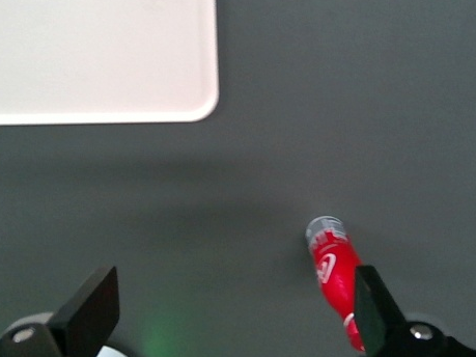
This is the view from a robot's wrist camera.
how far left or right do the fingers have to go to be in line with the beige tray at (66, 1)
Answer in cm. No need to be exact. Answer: left 19 centimetres
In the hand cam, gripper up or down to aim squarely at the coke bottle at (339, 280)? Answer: down
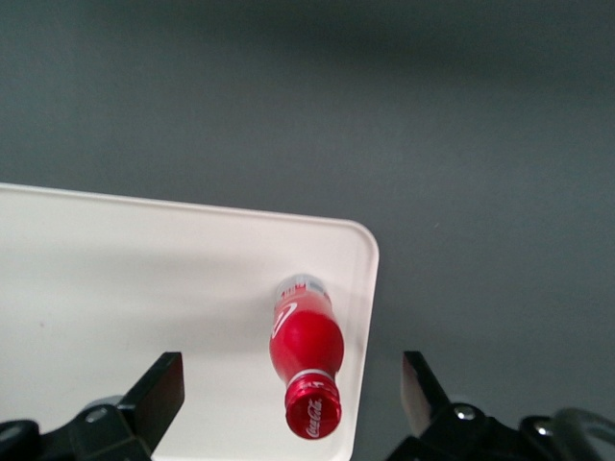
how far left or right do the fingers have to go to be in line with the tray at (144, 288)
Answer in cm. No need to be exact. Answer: left 14 centimetres
